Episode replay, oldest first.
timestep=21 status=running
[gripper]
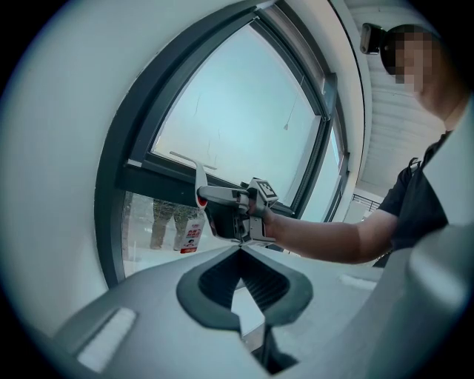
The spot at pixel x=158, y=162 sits 236mm from the camera.
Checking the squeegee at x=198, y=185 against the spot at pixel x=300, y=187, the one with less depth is the squeegee at x=198, y=185.
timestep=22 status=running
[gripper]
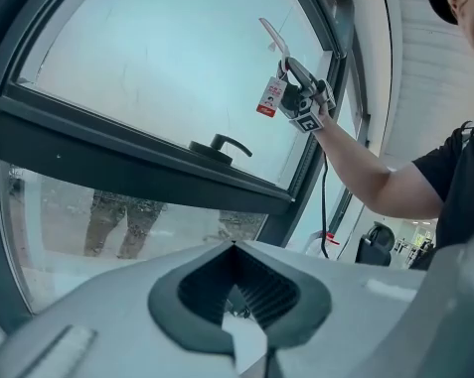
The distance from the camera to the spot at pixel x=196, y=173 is 275mm.
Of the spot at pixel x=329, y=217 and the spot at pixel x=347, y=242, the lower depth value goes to the spot at pixel x=329, y=217.
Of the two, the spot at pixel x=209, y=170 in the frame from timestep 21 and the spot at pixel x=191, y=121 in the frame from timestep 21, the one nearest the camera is the spot at pixel x=191, y=121 in the frame from timestep 21.
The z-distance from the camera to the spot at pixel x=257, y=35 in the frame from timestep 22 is 287mm.
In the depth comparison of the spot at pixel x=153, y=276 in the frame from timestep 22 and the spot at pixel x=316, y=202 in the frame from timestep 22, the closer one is the spot at pixel x=153, y=276 in the frame from timestep 22.
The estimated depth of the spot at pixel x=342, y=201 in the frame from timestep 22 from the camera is 1812mm.
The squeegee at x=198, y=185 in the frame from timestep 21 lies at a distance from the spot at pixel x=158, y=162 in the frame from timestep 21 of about 128mm.
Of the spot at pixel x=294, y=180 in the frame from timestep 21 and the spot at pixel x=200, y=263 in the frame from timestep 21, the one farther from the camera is the spot at pixel x=294, y=180 in the frame from timestep 21.
